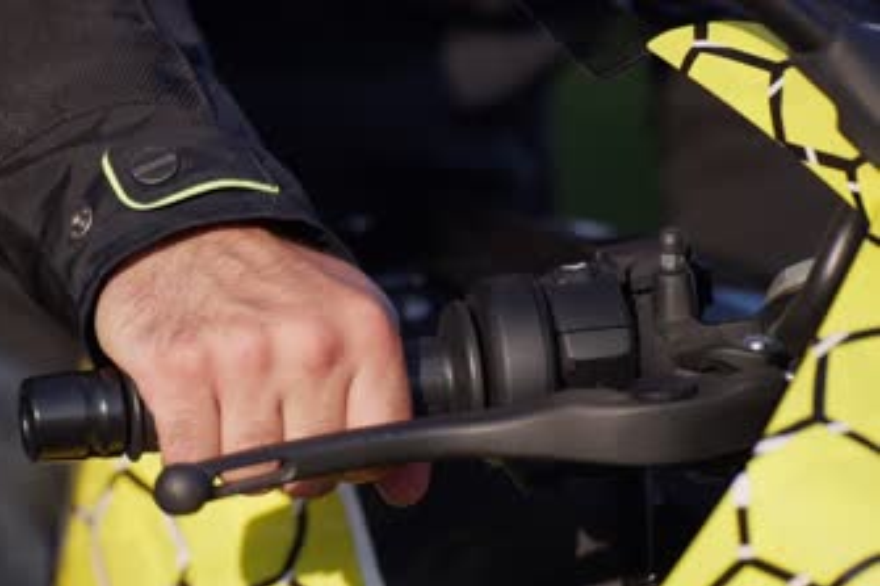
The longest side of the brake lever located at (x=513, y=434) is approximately 171 mm.
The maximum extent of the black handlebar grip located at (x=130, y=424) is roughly 131 mm.
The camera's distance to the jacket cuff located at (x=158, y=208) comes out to 929 mm.
